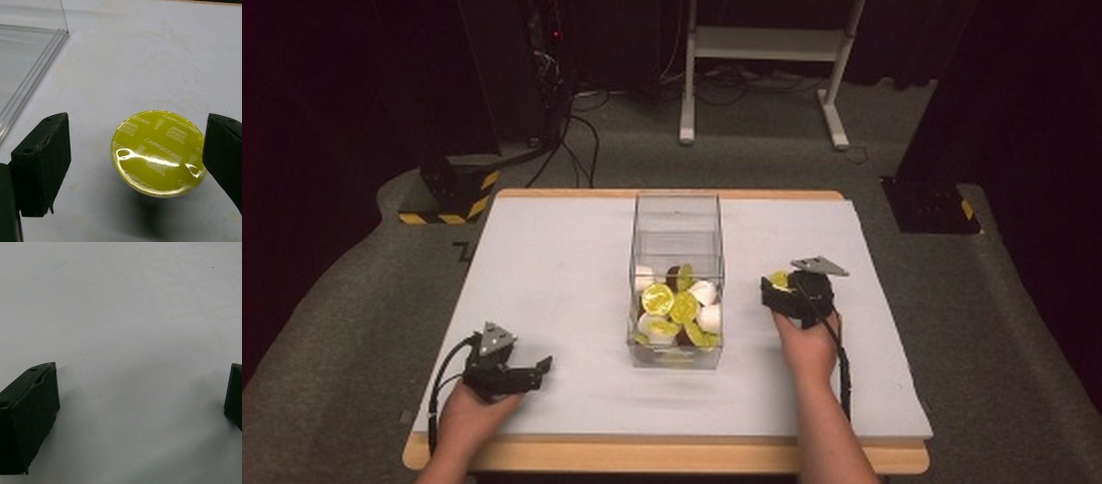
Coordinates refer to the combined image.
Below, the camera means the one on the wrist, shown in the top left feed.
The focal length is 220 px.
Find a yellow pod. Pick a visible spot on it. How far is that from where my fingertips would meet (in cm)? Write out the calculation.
Where the fingertips would meet: at (136, 133), depth ≈ 11.2 cm
Yellow pod: at (158, 152), depth ≈ 12.5 cm
Forward = object depth - fingertip depth = 12.5 - 11.2 = 1.3 cm
Right of the fingertips ≈ 1.4 cm
Down from the fingertips ≈ 1.2 cm
Total distance = √(forward² + right² + down²) = √(1.3² + 1.4² + 1.2²) = 2.3 cm
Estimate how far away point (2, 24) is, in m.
0.27
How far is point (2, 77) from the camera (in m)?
0.21
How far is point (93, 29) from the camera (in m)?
0.26
